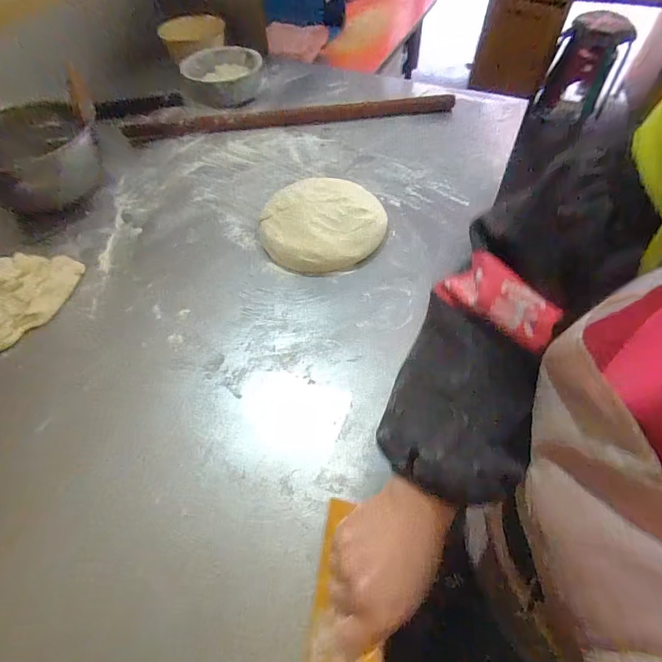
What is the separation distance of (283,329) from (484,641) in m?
0.406

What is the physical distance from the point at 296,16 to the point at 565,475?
1.908m

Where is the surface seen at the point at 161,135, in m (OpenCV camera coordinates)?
(-0.380, -0.438, 0.838)

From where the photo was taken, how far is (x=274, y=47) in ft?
3.964

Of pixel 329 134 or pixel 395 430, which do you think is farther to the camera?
pixel 329 134

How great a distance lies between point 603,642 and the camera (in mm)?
176

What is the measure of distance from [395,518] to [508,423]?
0.108m

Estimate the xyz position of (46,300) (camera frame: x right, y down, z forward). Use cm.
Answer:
(-42.7, -4.5, 56.3)

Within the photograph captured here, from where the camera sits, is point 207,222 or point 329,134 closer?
point 207,222

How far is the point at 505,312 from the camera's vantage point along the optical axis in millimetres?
249

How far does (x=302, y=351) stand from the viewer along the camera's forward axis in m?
0.520

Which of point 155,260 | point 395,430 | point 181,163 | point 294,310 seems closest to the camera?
point 395,430

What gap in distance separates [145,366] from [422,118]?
78.9 cm

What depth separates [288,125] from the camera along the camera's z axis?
85.0 cm

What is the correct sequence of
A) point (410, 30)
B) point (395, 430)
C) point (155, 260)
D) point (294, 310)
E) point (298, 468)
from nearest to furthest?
point (395, 430) → point (298, 468) → point (294, 310) → point (155, 260) → point (410, 30)

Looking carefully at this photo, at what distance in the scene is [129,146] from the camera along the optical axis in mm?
806

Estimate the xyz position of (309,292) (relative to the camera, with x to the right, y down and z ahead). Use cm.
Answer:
(-3.3, -6.0, 57.9)

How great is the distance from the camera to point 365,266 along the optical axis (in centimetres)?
60.1

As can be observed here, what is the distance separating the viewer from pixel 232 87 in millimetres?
878

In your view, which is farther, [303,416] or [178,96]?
[178,96]

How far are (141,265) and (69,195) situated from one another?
221mm

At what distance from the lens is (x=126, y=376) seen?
50.1cm

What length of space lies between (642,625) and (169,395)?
1.544 feet
